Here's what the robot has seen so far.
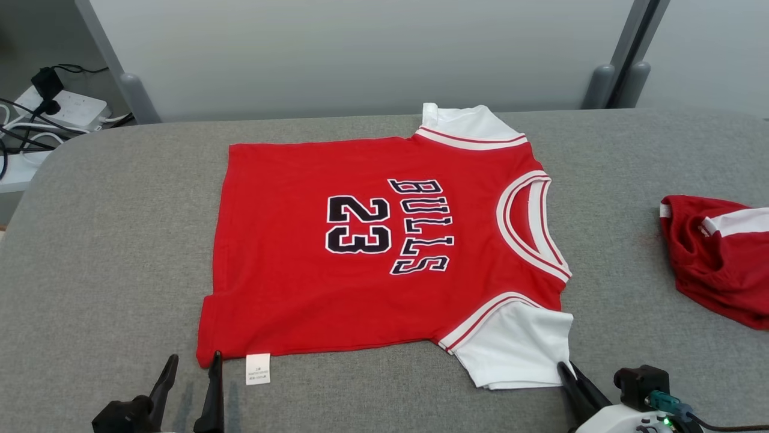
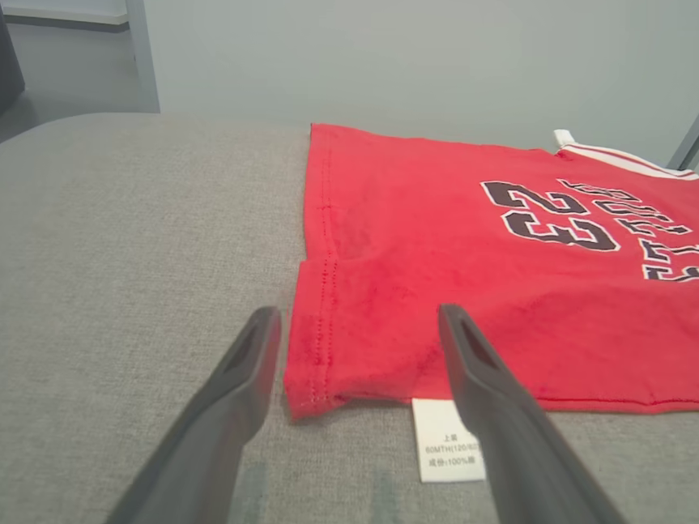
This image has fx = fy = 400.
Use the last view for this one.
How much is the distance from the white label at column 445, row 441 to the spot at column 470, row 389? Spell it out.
Three inches

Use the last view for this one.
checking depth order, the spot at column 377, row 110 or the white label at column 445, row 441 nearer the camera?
The white label at column 445, row 441

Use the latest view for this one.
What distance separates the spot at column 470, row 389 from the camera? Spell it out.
Three inches

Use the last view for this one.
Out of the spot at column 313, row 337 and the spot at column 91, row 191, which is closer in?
The spot at column 313, row 337

